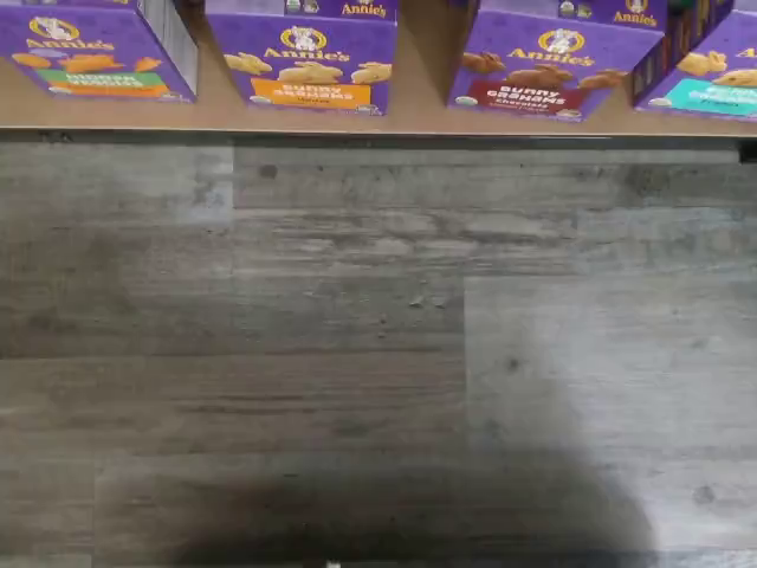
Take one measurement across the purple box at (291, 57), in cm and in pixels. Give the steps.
Real size: about 13.6 cm
Endpoints: (224, 57), (393, 57)
Apparent size = 393 - 224 = 169 px
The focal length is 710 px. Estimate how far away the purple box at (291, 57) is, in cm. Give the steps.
Depth = focal length * real size / apparent size = 710 * 13.6 / 169 = 57.1 cm
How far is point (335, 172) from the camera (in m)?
0.771
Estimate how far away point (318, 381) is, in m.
0.751
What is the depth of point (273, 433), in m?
0.745
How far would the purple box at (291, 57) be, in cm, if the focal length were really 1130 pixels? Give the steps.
Depth = focal length * real size / apparent size = 1130 * 13.6 / 169 = 90.9 cm
